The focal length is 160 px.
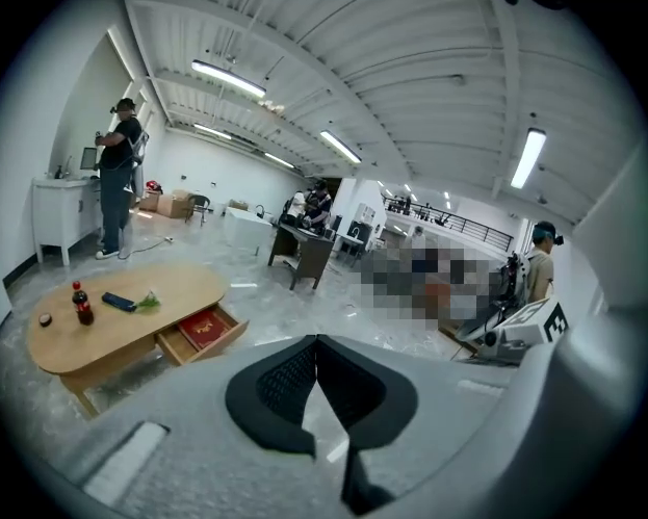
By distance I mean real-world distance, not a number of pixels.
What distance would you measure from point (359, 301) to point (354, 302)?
141mm

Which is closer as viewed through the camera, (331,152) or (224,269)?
(224,269)

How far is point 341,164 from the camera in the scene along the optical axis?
4.509m

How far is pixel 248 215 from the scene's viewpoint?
297.4cm

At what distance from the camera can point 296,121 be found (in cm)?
271.9

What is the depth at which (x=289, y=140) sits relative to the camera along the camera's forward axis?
384.6 cm

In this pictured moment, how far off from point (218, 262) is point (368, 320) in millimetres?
2190

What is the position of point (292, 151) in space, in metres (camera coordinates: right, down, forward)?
(-1.012, -3.613, 4.554)

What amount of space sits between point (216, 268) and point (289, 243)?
117.9cm

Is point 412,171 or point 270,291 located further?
point 412,171

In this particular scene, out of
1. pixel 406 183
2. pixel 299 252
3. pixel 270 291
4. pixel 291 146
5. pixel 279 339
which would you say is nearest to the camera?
pixel 279 339

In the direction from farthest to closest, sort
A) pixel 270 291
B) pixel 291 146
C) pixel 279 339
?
pixel 291 146, pixel 270 291, pixel 279 339

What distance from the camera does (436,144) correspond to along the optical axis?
76.13 inches

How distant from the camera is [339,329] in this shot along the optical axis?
1.588 m

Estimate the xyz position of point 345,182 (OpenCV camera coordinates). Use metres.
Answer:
(0.739, -2.564, 4.898)

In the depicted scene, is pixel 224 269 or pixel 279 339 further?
pixel 224 269

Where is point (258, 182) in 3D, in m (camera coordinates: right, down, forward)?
(-2.376, -2.825, 5.122)

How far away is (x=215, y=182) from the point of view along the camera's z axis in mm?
4390

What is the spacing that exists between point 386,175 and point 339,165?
1.599 metres

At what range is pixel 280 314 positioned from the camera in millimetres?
1472

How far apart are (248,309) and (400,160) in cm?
368.5

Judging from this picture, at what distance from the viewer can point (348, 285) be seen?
2970 mm

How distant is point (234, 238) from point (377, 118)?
3.193m
